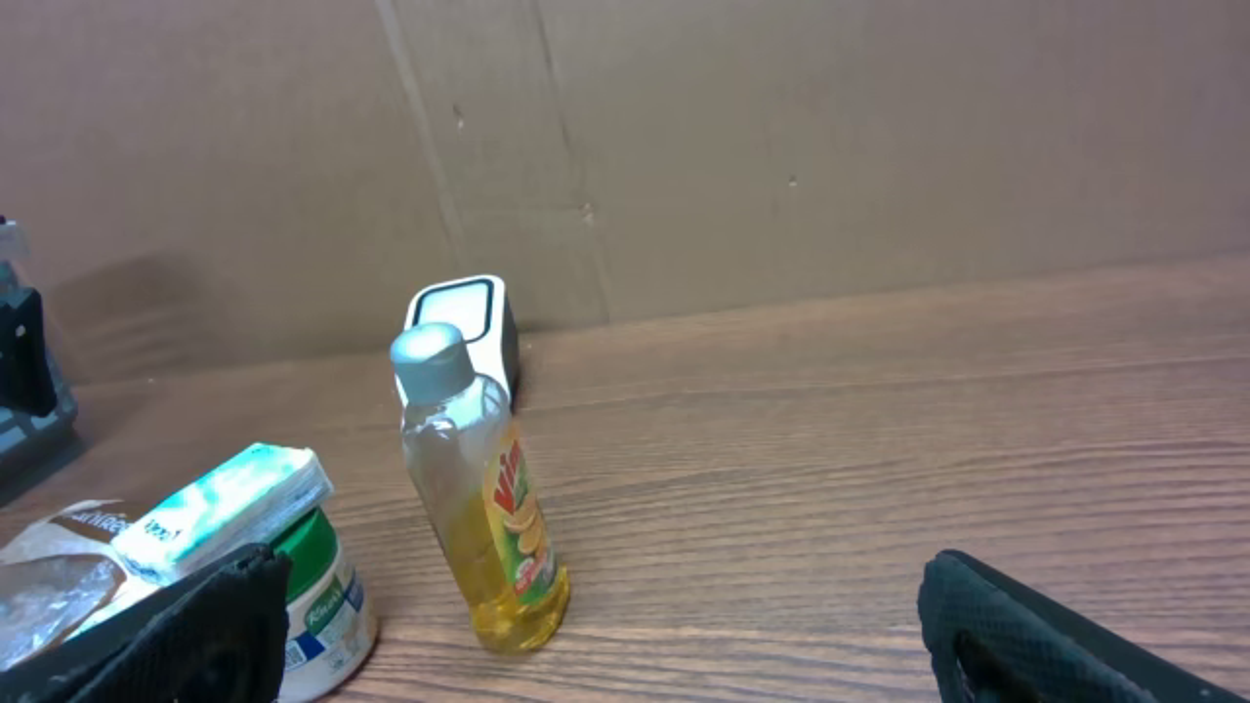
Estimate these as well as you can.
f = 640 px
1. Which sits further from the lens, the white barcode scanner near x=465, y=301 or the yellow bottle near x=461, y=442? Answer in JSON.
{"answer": "white barcode scanner"}
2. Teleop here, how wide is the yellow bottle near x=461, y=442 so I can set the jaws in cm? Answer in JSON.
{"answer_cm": 5}
